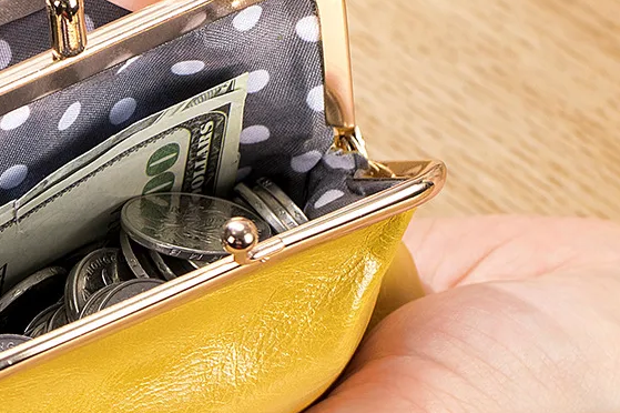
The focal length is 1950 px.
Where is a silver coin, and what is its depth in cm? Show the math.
Location: (180, 223)
Opposite edges: (120, 220), (261, 229)
Apparent size = sqrt((261 - 120)**2 + (229 - 220)**2) = 141 px
Real size ~ 2.3 cm
Distance = focal length * real size / apparent size = 1950 * 2.3 / 141 = 31.8 cm
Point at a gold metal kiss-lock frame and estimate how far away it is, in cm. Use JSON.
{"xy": [14, 94], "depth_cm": 30.2}
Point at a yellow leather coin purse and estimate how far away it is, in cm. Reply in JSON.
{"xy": [85, 373], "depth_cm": 31.0}
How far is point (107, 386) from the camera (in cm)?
31.5
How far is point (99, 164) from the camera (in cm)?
31.6
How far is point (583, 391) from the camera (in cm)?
37.9
